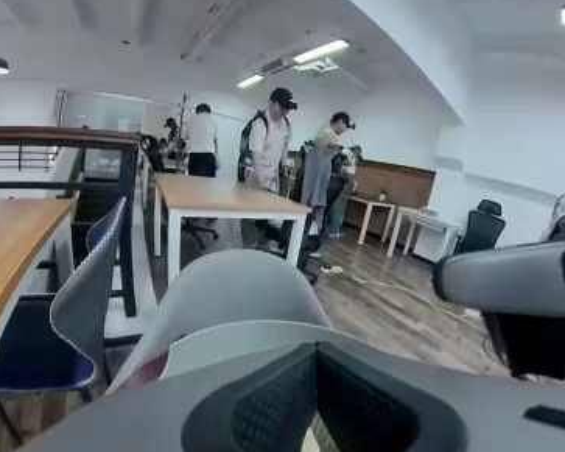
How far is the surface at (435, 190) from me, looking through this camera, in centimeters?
The depth is 295.3 centimeters.
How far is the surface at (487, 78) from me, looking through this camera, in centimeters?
The depth is 222.1 centimeters.
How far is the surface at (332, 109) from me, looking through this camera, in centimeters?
The depth is 454.2 centimeters.
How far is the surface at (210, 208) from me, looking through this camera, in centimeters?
The depth is 106.7 centimeters.
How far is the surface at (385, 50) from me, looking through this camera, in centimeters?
The depth is 154.5 centimeters.
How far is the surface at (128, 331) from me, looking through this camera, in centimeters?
The depth is 100.8 centimeters.
